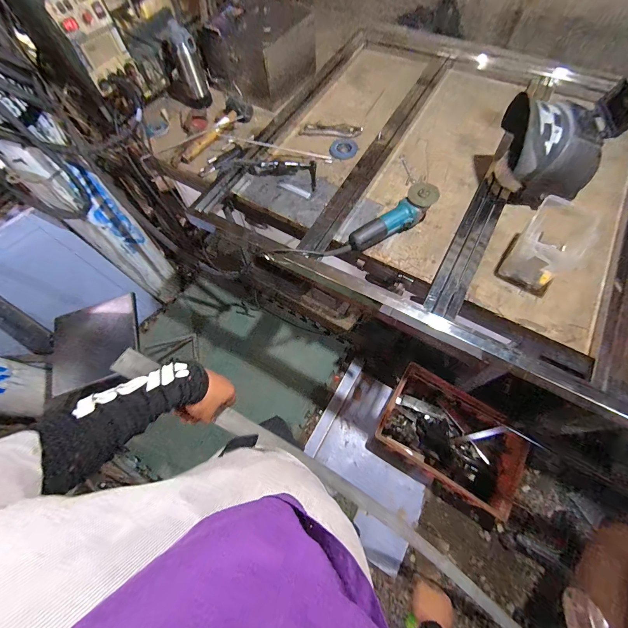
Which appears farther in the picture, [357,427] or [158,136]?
[357,427]

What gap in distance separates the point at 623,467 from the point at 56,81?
2.47 m

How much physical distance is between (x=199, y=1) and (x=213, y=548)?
106.83 inches

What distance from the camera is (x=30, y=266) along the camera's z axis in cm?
117.9

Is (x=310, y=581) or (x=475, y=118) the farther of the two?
(x=475, y=118)

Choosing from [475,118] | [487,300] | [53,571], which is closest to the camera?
[53,571]

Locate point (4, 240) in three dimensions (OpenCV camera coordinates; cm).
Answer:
(-106.8, -25.3, 106.1)

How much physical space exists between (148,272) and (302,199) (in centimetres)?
92.6

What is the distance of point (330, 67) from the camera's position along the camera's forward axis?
4.039ft

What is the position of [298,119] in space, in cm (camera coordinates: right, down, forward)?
(-5.7, -72.7, 114.9)

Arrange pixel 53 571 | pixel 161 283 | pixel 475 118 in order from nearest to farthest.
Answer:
pixel 53 571 → pixel 475 118 → pixel 161 283

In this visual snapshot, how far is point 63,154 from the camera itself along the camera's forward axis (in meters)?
0.99

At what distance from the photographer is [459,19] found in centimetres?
162.5

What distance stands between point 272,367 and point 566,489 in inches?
54.13

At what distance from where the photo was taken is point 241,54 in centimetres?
112.8

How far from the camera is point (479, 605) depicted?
1.18m

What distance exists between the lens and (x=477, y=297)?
2.649 ft

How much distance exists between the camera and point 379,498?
1287 millimetres

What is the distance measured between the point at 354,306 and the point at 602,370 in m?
0.99

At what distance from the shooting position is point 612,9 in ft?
4.32

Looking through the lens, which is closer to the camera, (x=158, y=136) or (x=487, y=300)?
(x=487, y=300)

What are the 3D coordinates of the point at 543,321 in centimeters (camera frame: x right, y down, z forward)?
(56.9, 2.0, 76.1)

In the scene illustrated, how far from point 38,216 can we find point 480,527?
2080 mm
